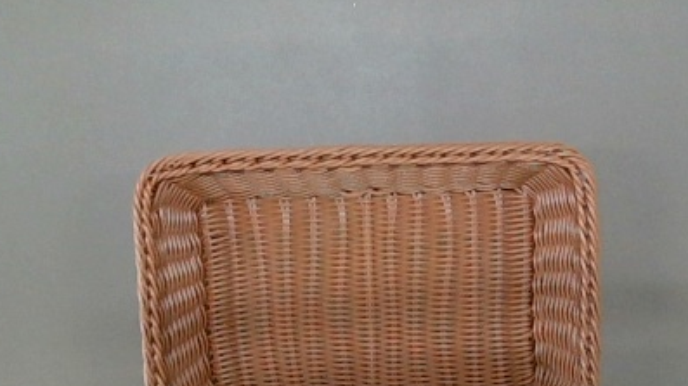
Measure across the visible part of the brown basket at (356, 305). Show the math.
Real size ≈ 33.7 cm
Edges: (143, 311), (597, 301)
Size in pixels = √((597 − 143)² + (311 − 301)²) = 454 px
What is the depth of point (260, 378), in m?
0.56
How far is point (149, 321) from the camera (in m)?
0.50
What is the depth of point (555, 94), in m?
0.55
